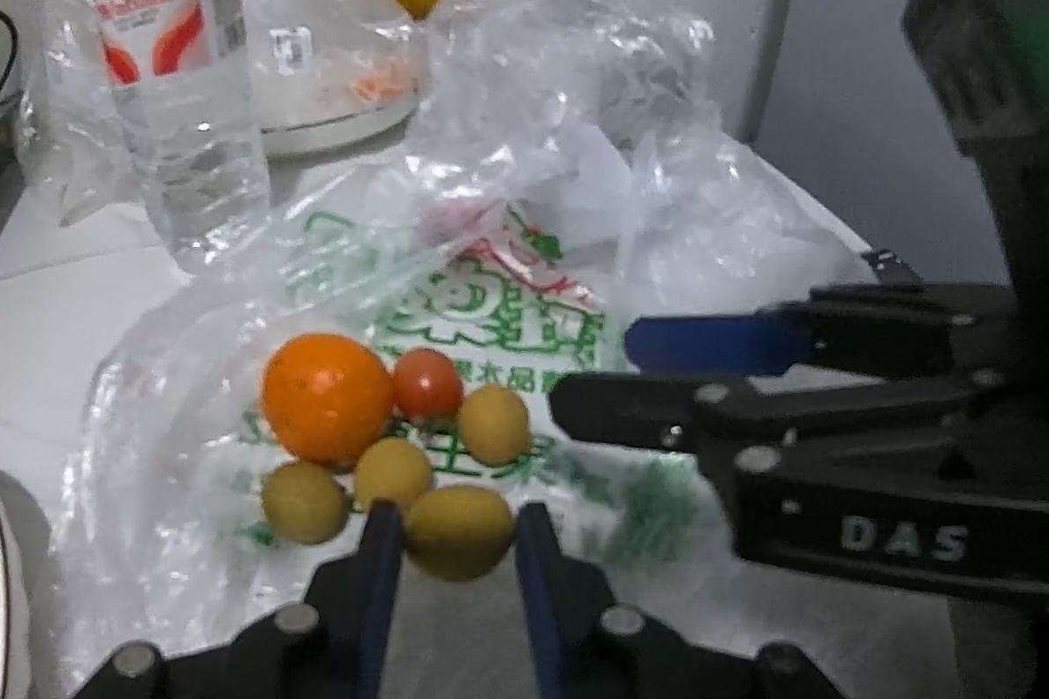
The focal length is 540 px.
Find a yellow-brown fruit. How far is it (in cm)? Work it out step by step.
Location: (459, 541)
Endpoints: (458, 484), (458, 582)
Size in the image = 582 − 484 = 98 px
Actual size ≈ 2.3 cm
Depth = focal length × actual size ÷ size in the image = 540 × 2.3 ÷ 98 = 12.7 cm
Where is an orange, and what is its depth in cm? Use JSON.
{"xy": [326, 407], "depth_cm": 15.9}
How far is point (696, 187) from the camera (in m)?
0.23
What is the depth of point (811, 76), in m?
0.40
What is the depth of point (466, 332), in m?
0.23
